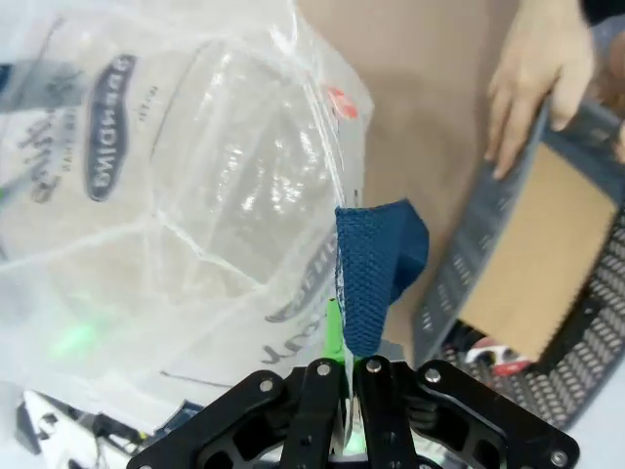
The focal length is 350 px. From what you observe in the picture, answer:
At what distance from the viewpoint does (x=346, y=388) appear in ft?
0.329

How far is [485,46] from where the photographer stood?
317 mm

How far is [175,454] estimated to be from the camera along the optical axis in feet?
0.231

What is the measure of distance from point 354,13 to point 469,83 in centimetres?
14.5

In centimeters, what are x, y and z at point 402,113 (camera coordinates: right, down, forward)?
(9.0, -13.5, 35.2)

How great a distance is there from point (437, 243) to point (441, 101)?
6.10 inches

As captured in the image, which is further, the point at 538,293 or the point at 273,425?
the point at 538,293

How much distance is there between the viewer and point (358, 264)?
10.7 cm

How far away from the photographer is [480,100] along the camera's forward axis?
0.334 m

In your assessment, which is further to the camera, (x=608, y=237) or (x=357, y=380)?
(x=608, y=237)

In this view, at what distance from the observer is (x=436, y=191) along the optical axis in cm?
36.6

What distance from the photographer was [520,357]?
390mm

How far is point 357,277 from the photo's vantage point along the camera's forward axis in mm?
107

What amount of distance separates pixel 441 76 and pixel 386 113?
7.5 cm

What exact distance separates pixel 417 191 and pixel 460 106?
4.10 inches

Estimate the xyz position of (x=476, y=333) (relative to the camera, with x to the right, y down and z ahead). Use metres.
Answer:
(0.191, 0.111, 0.388)

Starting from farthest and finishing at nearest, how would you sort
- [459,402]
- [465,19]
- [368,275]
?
[465,19] → [368,275] → [459,402]

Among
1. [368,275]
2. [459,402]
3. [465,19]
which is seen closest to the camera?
[459,402]

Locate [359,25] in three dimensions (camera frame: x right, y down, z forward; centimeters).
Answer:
(4.6, -23.2, 33.2)

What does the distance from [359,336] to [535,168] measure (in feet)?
1.141

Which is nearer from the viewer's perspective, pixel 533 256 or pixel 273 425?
pixel 273 425

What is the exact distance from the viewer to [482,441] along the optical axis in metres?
0.075

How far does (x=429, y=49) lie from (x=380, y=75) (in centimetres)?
6.3
